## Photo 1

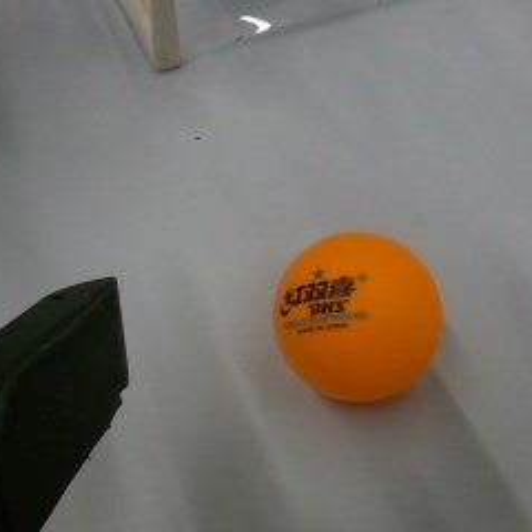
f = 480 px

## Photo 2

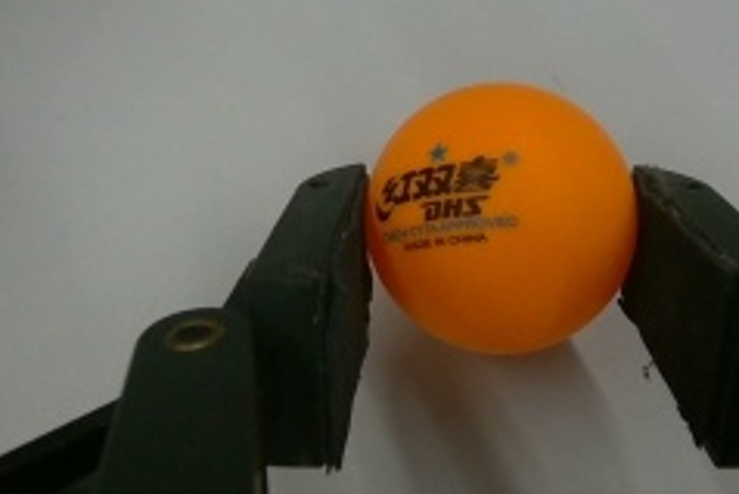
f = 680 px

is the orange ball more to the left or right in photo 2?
Right.
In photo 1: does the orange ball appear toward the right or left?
Right.
